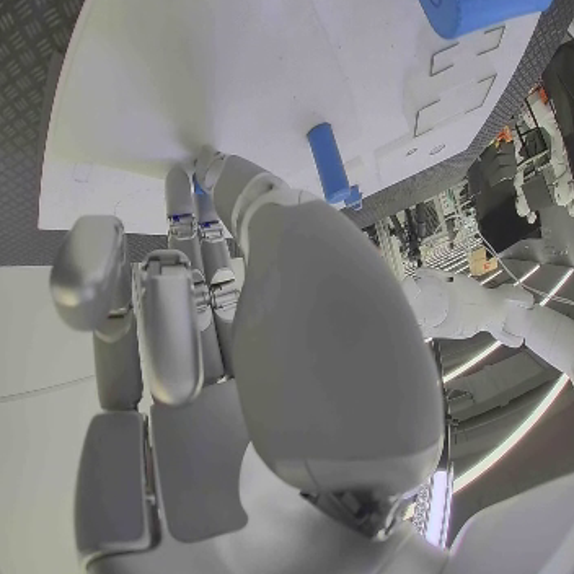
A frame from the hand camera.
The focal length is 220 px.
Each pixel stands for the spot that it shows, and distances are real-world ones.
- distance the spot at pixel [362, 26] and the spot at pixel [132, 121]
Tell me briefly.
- It comes to 4.7 inches.
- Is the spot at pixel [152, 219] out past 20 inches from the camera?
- No.
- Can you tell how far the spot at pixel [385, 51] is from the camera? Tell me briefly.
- The spot at pixel [385, 51] sits about 3.3 inches away.
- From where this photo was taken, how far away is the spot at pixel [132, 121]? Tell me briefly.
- The camera is 3.1 inches from the spot at pixel [132, 121].
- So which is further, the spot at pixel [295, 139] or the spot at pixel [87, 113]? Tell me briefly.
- The spot at pixel [295, 139] lies farther out.
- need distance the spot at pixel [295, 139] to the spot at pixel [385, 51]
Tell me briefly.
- It's about 2.9 inches.
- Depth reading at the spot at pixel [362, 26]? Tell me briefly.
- 2.7 inches.
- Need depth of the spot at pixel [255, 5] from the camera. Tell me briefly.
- 2.1 inches from the camera.
